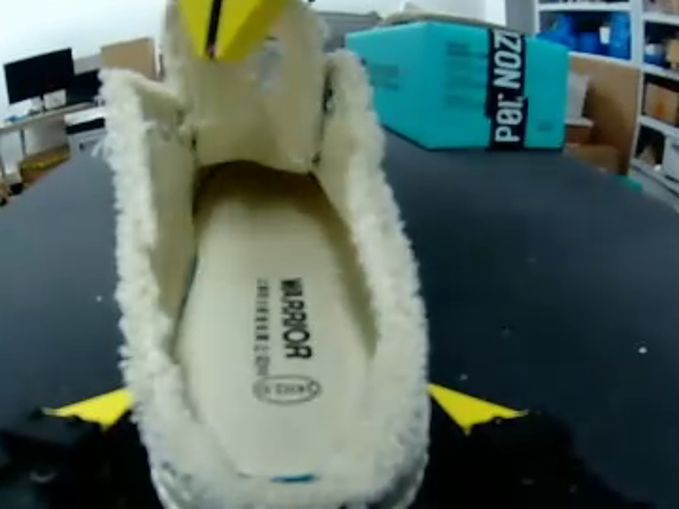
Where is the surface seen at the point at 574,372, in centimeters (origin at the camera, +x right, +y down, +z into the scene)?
(9.6, 4.7, 13.5)

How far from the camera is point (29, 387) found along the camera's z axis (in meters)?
0.116

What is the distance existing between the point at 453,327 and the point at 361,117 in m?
0.096

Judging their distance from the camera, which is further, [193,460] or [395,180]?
[395,180]

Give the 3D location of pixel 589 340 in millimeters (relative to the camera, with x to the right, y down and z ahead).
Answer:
(114, 39, 150)

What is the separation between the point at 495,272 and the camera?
203 millimetres

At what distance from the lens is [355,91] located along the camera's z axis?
121 millimetres

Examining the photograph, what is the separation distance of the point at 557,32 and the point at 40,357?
3.848 meters

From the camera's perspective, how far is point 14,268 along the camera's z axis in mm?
199

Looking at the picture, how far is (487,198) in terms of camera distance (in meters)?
0.303

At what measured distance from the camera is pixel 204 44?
0.352ft

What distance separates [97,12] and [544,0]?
402.7cm

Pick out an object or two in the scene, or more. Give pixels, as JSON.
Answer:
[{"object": "shoe", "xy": [276, 476]}, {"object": "upright tongue", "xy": [257, 110]}]

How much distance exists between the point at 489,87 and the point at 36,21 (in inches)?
137.76

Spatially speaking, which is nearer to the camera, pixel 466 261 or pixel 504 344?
pixel 504 344

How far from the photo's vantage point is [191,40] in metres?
0.116

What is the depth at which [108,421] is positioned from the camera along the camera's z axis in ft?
0.244

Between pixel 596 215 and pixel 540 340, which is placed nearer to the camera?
pixel 540 340
